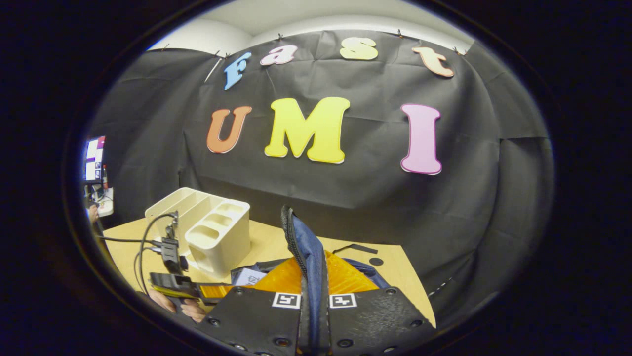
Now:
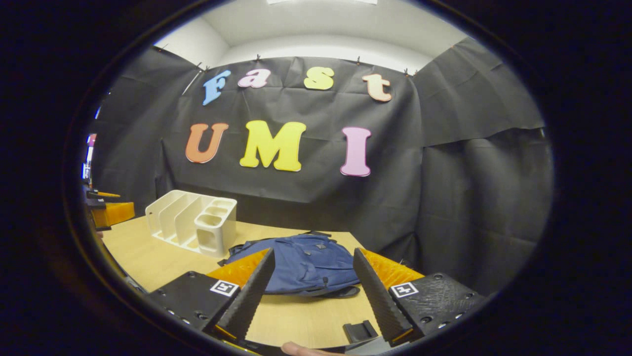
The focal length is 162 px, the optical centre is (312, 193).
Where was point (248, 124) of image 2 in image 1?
[273, 104]
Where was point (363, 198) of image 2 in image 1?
[426, 203]
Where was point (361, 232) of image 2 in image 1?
[416, 247]
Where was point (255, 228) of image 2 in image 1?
[279, 235]
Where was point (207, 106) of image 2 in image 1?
[229, 91]
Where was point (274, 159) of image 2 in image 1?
[307, 147]
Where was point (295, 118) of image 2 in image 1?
[333, 93]
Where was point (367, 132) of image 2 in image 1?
[435, 113]
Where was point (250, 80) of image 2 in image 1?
[274, 58]
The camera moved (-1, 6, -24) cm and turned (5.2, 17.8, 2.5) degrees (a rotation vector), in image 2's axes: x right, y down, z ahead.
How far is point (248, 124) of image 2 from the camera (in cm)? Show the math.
In image 1: (273, 104)
Lens distortion: too large to triangulate
Depth by eye ≈ 84.0 cm
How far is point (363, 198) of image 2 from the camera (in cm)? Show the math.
In image 1: (426, 203)
Lens distortion: too large to triangulate
Depth by eye ≈ 86.1 cm
